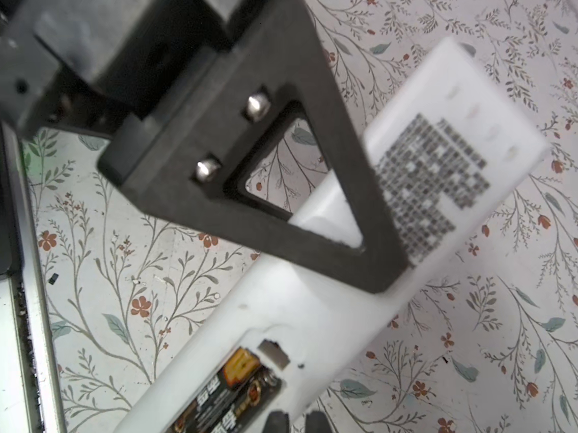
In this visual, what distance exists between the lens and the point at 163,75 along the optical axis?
8.6 cm

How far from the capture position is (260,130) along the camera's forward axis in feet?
0.330

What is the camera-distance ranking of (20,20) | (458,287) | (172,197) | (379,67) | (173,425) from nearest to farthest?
(20,20) → (172,197) → (173,425) → (458,287) → (379,67)

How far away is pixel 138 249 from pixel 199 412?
0.203 m

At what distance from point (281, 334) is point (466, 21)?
49.7 cm

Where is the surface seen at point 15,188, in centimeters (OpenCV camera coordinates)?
(-23.1, -2.2, 29.7)

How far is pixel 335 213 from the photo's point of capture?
0.109m

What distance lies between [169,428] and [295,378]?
0.160ft

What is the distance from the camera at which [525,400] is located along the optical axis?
29.5 centimetres

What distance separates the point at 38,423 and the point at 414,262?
0.292 m

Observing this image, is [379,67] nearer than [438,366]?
No

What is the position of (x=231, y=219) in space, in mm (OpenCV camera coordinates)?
(-16, 1, 99)

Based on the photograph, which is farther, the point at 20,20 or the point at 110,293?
the point at 110,293

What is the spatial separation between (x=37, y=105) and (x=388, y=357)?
29.2 centimetres

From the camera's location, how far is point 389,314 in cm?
11.3

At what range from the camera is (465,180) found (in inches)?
4.22

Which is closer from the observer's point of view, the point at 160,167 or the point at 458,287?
the point at 160,167

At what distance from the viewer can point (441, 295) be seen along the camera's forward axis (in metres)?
0.318

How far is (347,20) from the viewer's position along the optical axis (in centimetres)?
42.2

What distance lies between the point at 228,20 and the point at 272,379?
0.102 m

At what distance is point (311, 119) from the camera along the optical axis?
9.3 cm

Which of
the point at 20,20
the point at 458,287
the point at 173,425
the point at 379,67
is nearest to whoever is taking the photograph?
the point at 20,20

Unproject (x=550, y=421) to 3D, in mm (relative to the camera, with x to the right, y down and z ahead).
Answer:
(235, 173, 292)
